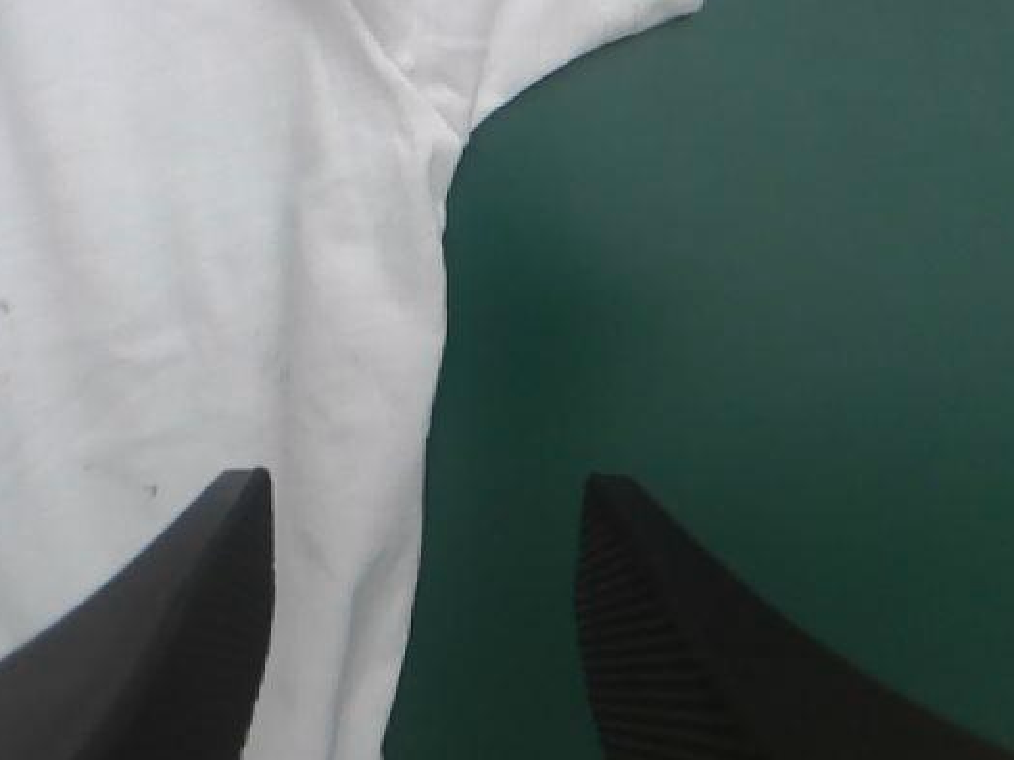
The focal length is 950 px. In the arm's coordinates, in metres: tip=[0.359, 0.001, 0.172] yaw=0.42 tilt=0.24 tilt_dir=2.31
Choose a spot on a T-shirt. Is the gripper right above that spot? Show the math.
T-shirt: pixel (93, 164)
Spot straight below the gripper: (451, 380)
Offset right in the image ≈ -0.080 m
Offset up in the image ≈ 0.047 m
Image right, in the arm's axes = (cos(yaw), sin(yaw)) = (cos(0.42), sin(0.42)) = (0.913, 0.408)
Image up, in the arm's axes = (-sin(yaw), cos(yaw)) = (-0.408, 0.913)
Move = offset right × image right + offset up × image up = -0.080 × (0.913, 0.408) + 0.047 × (-0.408, 0.913) = (-0.092, 0.010) m
New position = tip + move = (0.359, 0.001) + (-0.092, 0.010) = (0.267, 0.011) m
Distance to move = √((-0.092)² + 0.010²) = 0.093 m
Lined up (within 0.02 m)? 0.093 ≥ 0.02, so no
